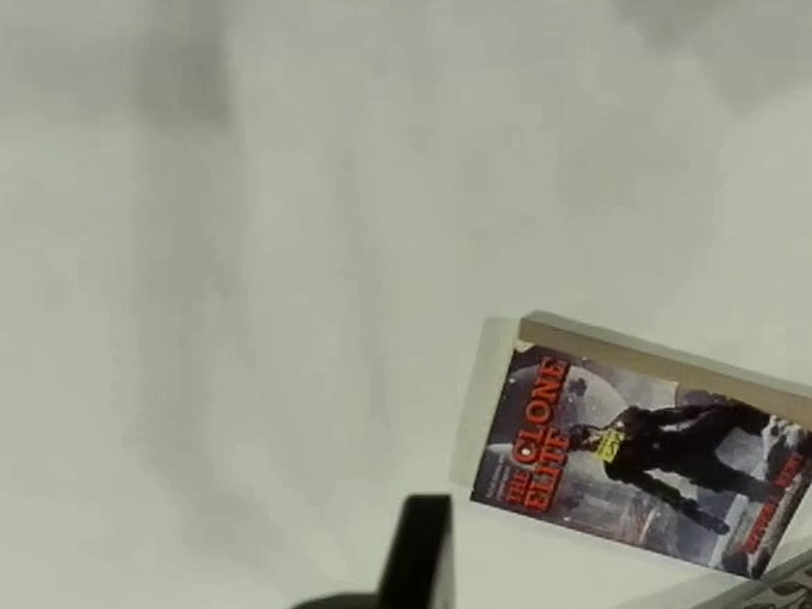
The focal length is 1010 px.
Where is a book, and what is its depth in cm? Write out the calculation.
Location: (652, 447)
Edge pixels: (495, 403), (805, 492)
Size in pixels = √((805 − 495)² + (492 − 403)²) = 323 px
Real size ≈ 16.5 cm
Depth = focal length × real size ÷ size in pixels = 1010 × 16.5 ÷ 323 = 51.6 cm
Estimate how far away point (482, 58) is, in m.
0.485
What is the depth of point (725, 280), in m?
0.520
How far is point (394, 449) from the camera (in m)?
0.573
